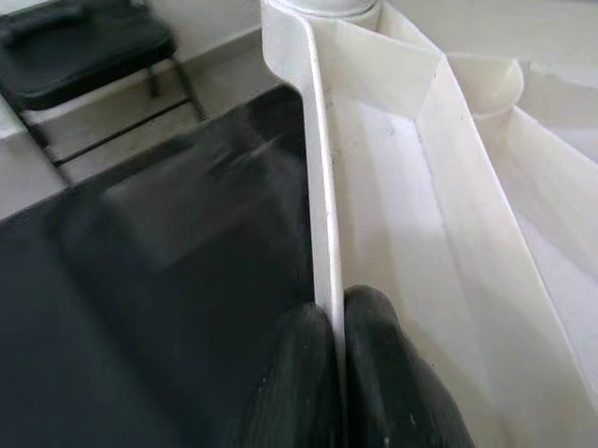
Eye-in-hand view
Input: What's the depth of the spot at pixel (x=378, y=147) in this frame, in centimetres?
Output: ~18.2cm
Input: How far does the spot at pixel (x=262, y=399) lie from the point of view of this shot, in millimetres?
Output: ~62mm
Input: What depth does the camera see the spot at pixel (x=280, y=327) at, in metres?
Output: ~0.078m
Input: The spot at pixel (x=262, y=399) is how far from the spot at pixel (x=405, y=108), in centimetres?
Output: ~17.0cm
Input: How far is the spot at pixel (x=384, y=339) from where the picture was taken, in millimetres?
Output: ~71mm
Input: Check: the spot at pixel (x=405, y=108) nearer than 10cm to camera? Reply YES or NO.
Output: NO
